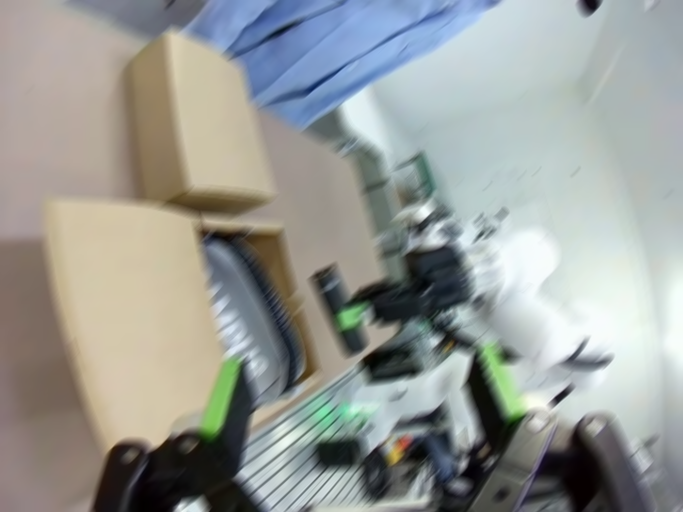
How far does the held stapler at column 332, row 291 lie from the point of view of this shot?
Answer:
I'd say 47.2 centimetres.
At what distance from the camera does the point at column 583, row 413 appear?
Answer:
280.0 centimetres from the camera.
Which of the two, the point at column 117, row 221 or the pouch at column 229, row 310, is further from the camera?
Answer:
The pouch at column 229, row 310 lies farther out.
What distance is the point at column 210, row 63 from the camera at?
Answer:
Roughly 49.2 centimetres from the viewpoint.
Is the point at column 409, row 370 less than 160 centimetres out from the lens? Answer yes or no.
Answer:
No.
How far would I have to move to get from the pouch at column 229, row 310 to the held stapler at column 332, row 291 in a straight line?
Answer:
Close to 12.6 centimetres.
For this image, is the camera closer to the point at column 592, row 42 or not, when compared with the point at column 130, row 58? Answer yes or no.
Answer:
No.
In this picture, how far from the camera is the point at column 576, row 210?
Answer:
About 299.4 centimetres.
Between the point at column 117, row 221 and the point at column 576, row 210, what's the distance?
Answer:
That's roughly 356.3 centimetres.
